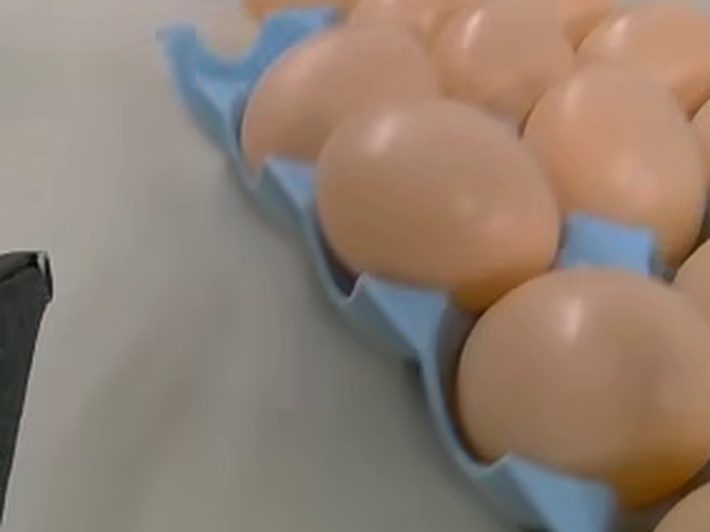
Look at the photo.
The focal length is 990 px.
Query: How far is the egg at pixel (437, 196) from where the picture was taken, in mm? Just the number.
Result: 192
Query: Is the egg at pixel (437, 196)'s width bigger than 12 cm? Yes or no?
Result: no
